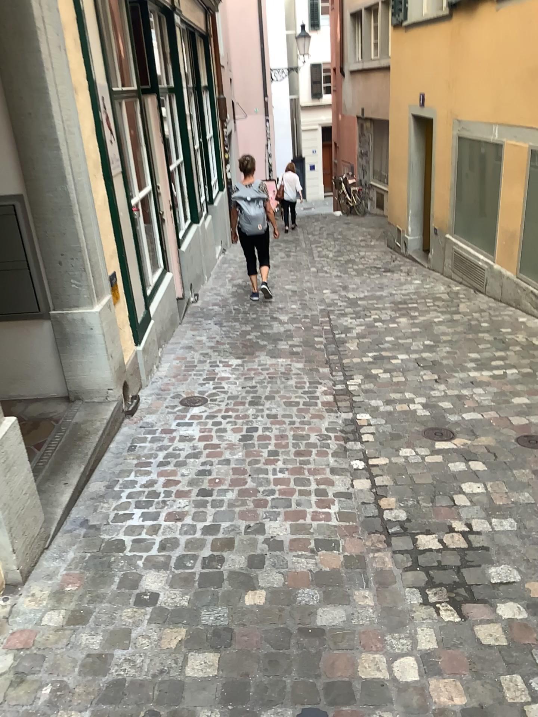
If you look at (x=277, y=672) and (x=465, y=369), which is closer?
(x=277, y=672)

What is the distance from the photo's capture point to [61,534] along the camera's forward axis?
2.55 m

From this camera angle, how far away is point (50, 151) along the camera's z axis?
3041 mm

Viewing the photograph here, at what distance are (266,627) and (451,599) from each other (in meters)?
0.67

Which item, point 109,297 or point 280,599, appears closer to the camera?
point 280,599

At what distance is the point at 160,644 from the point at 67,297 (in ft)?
6.66

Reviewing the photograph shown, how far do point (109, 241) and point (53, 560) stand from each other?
6.34 feet

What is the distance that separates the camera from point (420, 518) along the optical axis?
2623 mm

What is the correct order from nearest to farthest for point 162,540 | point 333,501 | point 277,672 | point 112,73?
point 277,672 < point 162,540 < point 333,501 < point 112,73

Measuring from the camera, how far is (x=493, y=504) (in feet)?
8.81

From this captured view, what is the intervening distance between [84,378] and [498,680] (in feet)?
8.69

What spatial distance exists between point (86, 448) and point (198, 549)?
1046 mm

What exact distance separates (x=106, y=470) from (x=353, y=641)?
5.44ft

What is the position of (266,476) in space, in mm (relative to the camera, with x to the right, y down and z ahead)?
(-8, 645, 3057)

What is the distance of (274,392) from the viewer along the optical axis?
4.18 m

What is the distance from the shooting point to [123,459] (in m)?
3.25

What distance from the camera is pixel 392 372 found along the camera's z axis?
448cm

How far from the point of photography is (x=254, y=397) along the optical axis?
13.4 ft

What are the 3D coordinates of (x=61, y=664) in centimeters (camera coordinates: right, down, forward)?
(-66, 100, 190)

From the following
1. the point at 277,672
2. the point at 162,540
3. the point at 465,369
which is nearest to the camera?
the point at 277,672

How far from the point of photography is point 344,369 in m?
4.58

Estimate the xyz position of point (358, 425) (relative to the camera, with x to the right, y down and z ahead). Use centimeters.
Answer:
(55, 46, 361)
